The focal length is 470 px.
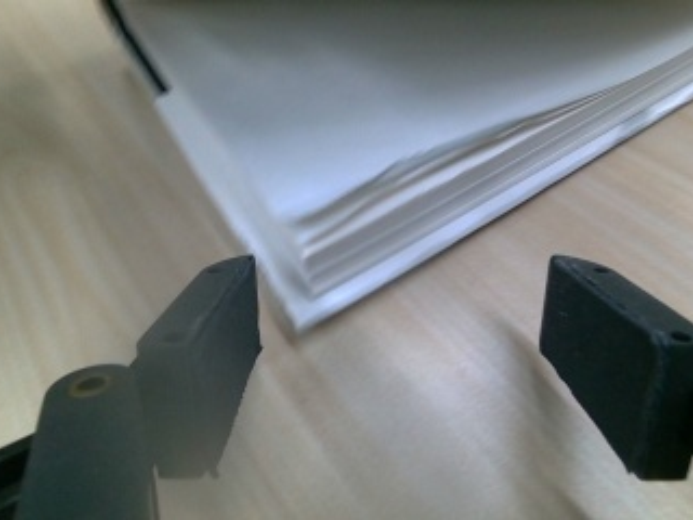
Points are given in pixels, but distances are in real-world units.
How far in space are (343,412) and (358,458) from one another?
0.011 meters

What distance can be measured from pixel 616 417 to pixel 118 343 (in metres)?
0.115

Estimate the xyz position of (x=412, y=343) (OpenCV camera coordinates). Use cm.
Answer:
(1.7, 2.1, 11.9)

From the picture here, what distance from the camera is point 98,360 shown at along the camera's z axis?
123mm

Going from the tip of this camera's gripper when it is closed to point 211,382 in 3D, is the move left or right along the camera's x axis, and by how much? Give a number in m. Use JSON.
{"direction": "left", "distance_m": 0.033}

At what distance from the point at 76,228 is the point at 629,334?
150mm

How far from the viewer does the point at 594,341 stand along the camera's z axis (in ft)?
0.256

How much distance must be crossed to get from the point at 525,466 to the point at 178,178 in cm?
13.0

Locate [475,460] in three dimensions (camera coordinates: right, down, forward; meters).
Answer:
(0.029, 0.044, 0.103)

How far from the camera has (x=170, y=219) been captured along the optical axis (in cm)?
14.6

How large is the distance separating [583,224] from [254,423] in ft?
0.344

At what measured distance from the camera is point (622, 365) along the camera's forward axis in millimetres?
71

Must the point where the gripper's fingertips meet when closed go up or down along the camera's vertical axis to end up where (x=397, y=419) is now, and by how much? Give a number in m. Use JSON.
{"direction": "down", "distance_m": 0.031}

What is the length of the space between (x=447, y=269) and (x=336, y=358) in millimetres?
39

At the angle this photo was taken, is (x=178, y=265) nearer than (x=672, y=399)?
No

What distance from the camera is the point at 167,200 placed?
15.0cm

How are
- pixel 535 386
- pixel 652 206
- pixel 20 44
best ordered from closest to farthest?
pixel 535 386
pixel 652 206
pixel 20 44

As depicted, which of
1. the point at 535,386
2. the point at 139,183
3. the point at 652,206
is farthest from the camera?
the point at 139,183

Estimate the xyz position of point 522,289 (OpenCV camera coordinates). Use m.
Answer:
(0.047, 0.008, 0.125)

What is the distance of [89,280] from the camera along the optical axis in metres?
0.137

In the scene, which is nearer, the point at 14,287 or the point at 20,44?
the point at 14,287

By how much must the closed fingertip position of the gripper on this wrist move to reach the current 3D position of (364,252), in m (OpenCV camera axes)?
(-0.007, -0.009, 0.019)

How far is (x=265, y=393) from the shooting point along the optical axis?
115mm

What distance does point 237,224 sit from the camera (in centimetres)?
14.3

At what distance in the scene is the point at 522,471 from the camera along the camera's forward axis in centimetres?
10.1

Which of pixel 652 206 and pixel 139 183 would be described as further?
pixel 139 183

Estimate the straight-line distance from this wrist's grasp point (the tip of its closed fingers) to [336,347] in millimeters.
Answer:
23
